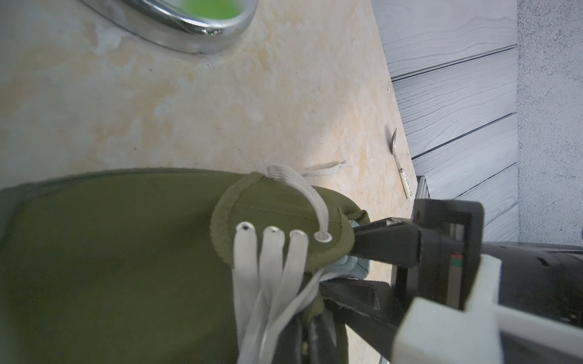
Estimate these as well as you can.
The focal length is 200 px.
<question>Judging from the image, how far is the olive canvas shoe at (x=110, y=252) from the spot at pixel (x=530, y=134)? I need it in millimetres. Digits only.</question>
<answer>830</answer>
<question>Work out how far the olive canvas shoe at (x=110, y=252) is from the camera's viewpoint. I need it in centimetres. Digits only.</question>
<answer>9.7</answer>
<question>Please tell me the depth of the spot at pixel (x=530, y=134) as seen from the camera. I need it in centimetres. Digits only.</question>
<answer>52.5</answer>
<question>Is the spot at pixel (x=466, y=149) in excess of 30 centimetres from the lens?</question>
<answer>Yes.</answer>
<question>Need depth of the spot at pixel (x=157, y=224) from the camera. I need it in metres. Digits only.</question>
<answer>0.111</answer>
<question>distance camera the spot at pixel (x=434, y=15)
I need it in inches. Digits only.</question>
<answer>17.3</answer>
